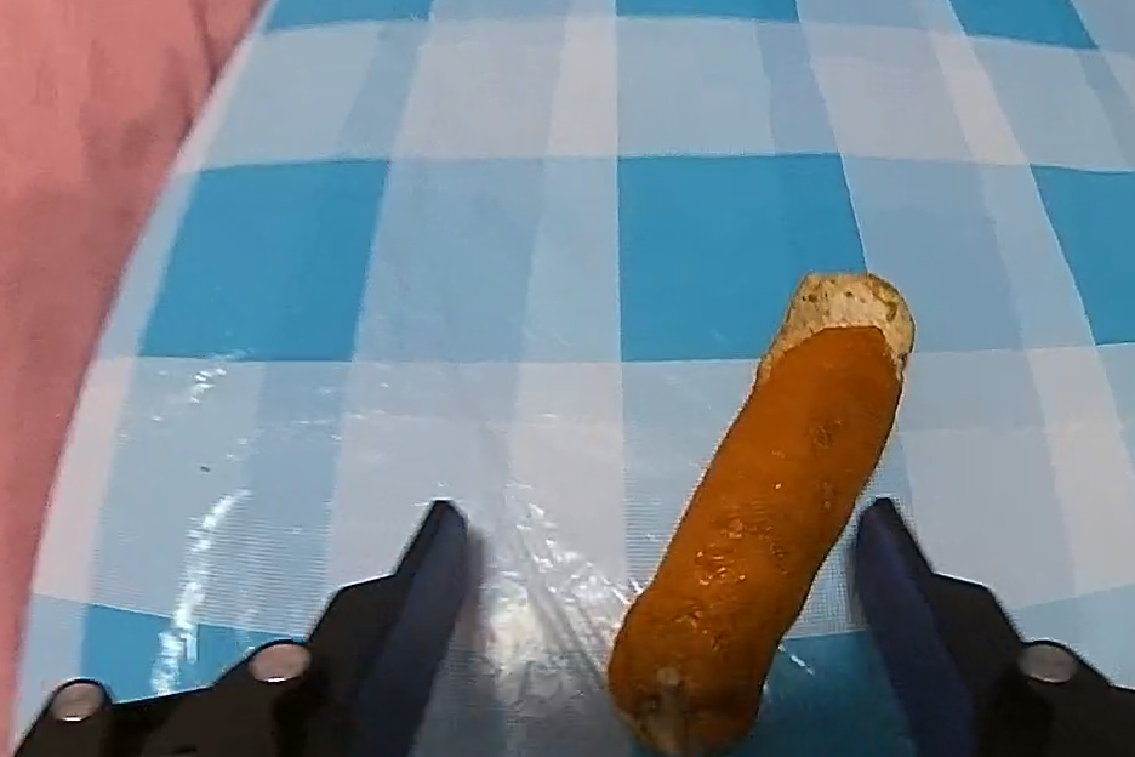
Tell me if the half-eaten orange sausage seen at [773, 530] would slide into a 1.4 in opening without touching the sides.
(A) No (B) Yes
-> B
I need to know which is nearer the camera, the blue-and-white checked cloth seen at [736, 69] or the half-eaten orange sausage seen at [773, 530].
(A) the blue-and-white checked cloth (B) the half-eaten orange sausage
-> B
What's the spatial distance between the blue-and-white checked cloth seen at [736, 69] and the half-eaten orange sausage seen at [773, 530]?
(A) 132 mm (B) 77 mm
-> A
